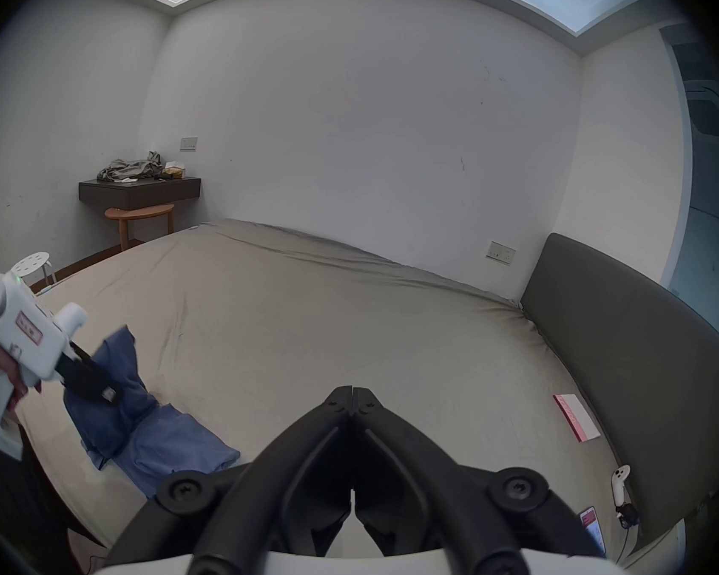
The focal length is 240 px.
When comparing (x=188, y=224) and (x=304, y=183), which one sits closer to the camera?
(x=304, y=183)

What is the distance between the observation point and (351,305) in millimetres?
822

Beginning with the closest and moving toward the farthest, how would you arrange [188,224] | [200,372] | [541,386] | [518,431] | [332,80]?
[200,372], [518,431], [541,386], [332,80], [188,224]

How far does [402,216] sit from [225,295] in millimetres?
988

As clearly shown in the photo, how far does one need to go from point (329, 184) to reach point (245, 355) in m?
1.071

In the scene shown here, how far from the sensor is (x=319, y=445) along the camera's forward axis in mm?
68

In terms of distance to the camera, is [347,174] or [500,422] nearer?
[500,422]

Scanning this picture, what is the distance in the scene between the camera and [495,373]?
26.07 inches

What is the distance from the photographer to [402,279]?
3.827ft

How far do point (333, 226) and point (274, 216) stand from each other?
0.381m

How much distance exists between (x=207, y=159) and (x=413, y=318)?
1637 mm

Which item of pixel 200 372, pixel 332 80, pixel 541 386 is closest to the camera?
pixel 200 372

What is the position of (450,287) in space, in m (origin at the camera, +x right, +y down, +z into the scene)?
(0.484, -0.003, 1.231)

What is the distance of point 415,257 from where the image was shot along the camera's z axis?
1366mm

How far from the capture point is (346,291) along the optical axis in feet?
2.981

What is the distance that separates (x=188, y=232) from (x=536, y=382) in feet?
5.516

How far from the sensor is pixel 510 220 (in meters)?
1.187

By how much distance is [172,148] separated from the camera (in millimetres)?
1268

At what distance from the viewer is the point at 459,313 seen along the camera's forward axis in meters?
0.981

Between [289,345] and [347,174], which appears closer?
[289,345]

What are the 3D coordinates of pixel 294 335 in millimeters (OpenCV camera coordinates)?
(-169, 126, 611)

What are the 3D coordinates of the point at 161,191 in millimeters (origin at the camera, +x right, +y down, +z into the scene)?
(-1171, -581, 1046)

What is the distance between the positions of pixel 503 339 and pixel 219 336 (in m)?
1.002
